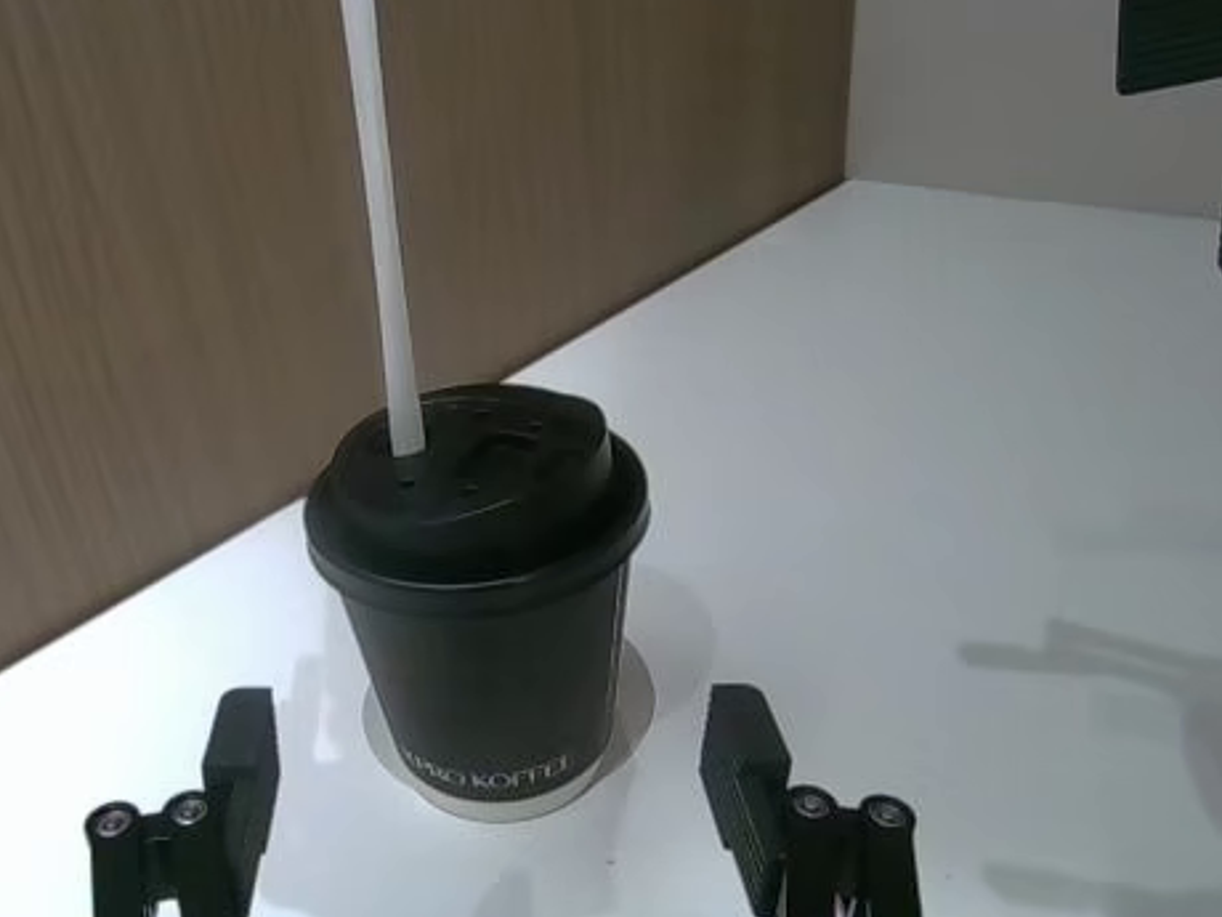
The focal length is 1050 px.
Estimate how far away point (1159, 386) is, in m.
0.47
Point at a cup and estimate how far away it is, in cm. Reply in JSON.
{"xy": [471, 554], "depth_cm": 23.6}
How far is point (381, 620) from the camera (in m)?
0.25
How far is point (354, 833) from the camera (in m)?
0.31
